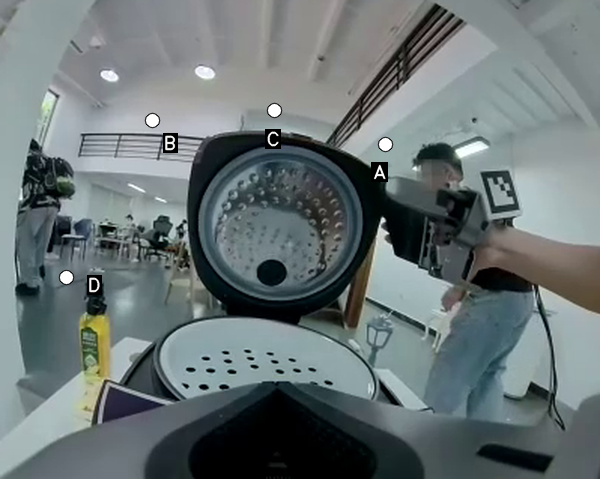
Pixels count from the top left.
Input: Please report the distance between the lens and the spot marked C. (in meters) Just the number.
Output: 6.52
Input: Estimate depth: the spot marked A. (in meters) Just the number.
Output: 2.98
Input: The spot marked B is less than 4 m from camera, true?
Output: No
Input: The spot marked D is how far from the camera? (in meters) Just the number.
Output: 2.16
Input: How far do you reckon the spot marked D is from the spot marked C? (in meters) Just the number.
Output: 6.65
